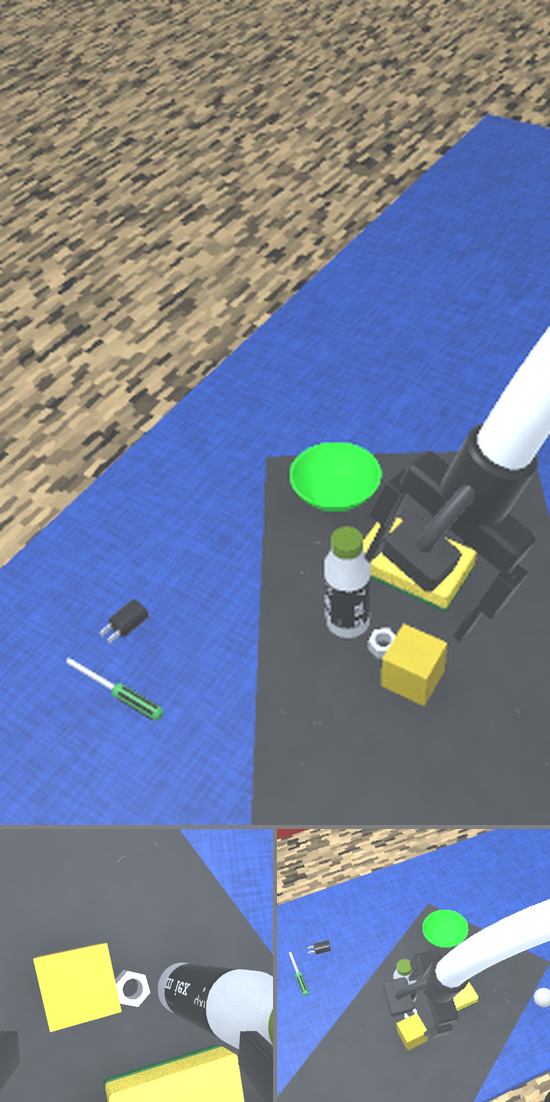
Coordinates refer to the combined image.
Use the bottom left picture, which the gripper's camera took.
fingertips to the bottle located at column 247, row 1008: 61 mm
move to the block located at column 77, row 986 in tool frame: left 32 mm; up 16 mm; forward 44 mm
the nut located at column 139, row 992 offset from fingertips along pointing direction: 92 mm
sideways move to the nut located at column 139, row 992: right 9 mm
